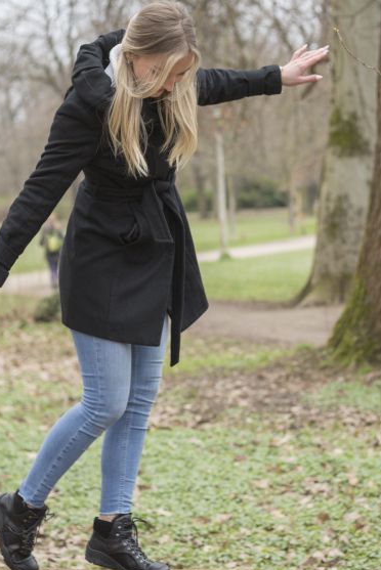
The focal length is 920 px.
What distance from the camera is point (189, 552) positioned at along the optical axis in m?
5.11

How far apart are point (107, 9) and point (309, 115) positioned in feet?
63.6

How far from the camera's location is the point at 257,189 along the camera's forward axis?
51.2m

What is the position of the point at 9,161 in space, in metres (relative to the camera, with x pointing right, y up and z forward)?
(-9.39, 6.44, 47.40)

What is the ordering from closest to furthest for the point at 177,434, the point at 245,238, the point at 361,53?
the point at 177,434 → the point at 361,53 → the point at 245,238

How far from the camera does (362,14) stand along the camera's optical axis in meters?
12.5

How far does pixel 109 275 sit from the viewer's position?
126 inches

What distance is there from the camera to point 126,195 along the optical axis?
10.6 ft

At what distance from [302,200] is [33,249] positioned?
1863 cm

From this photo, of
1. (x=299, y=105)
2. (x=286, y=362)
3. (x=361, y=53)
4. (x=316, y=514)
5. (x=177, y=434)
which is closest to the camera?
(x=316, y=514)

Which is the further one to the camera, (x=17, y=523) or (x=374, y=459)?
(x=374, y=459)

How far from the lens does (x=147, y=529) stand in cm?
549

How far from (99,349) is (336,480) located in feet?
10.7

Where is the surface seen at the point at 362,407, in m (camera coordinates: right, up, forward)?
(1.40, -1.00, 7.55)

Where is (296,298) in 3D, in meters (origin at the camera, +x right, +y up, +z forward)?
(1.69, -0.21, 14.65)

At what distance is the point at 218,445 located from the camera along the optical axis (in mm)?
7191

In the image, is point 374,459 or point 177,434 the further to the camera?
point 177,434

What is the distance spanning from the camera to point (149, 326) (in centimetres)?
322

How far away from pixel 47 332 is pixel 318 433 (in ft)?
24.5

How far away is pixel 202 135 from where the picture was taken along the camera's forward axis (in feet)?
68.2

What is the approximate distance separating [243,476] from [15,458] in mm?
1823

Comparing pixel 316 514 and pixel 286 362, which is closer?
pixel 316 514

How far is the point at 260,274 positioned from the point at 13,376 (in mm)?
10751
